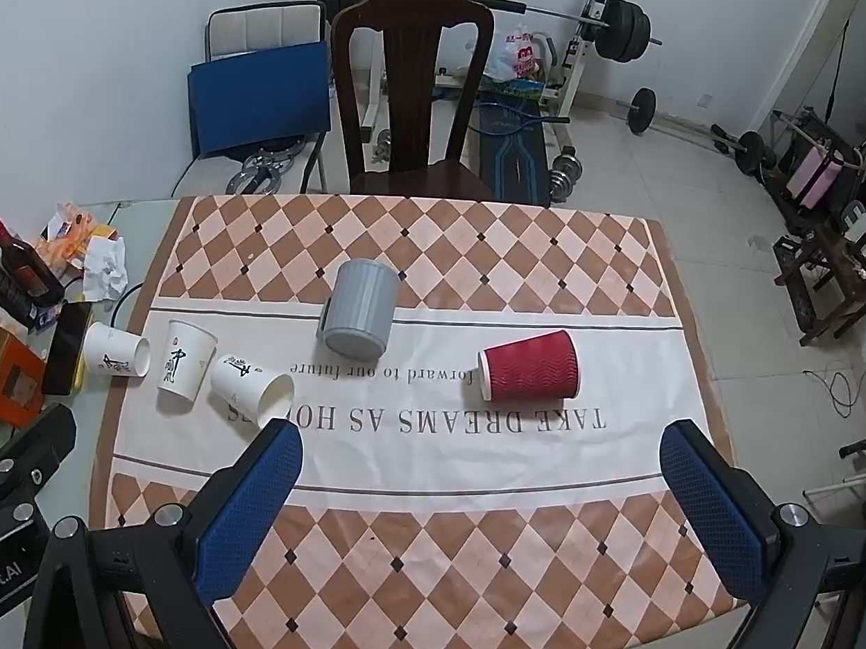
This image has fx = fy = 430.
[request] Check whether the red ribbed cup near (540, 366) measures more than 10 centimetres from side to side.
[reply] nope
[request] What does the red ribbed cup near (540, 366) measure lengthwise in cm? Leave out the unit.
[reply] 11.3
